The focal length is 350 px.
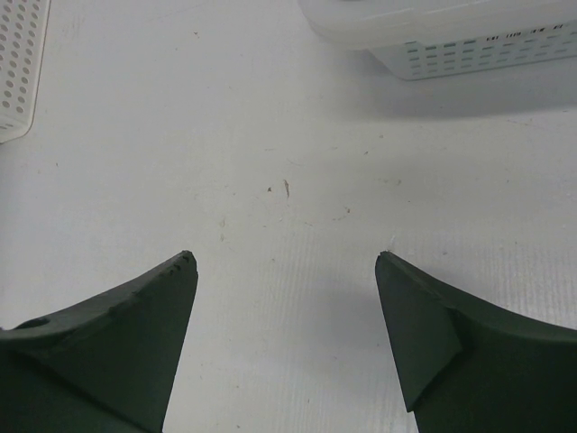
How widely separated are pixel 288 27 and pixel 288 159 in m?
0.132

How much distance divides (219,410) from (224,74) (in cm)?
30.5

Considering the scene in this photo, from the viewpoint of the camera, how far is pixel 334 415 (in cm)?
24.3

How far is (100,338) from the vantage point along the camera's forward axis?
7.5 centimetres

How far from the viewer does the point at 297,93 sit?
308mm

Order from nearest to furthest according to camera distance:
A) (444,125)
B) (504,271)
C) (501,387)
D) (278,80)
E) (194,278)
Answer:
1. (501,387)
2. (194,278)
3. (504,271)
4. (444,125)
5. (278,80)

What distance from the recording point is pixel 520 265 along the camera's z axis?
0.216m

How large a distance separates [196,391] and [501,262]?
0.825 feet

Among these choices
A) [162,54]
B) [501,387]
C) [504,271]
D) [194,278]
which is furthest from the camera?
[162,54]

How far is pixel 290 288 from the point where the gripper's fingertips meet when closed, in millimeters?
131

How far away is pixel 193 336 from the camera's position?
0.991ft

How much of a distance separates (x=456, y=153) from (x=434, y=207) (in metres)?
0.041

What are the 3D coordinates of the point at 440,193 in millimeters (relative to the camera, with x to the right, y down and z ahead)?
(105, -18, 244)

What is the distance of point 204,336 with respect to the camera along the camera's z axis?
0.298 m

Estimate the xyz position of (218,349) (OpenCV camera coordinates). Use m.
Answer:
(-0.059, 0.108, 0.290)

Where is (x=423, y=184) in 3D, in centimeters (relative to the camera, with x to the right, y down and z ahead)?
(9.5, -2.5, 25.0)

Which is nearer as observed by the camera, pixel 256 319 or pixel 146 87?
pixel 256 319

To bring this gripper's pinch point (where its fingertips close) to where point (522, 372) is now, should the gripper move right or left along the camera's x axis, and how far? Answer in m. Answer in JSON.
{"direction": "right", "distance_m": 0.040}

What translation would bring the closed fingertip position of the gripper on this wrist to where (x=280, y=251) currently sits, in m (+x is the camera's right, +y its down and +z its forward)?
(-0.006, 0.008, 0.135)

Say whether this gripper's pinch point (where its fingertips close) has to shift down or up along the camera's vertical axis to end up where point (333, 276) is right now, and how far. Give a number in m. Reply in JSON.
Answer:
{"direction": "down", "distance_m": 0.025}

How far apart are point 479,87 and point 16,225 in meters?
0.531

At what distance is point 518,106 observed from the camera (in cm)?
23.4

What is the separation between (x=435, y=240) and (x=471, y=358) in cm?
17.6

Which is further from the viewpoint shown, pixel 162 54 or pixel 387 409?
pixel 162 54

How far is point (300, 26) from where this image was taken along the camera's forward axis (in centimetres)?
32.1

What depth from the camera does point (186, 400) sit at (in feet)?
0.961

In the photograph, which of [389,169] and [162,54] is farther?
[162,54]
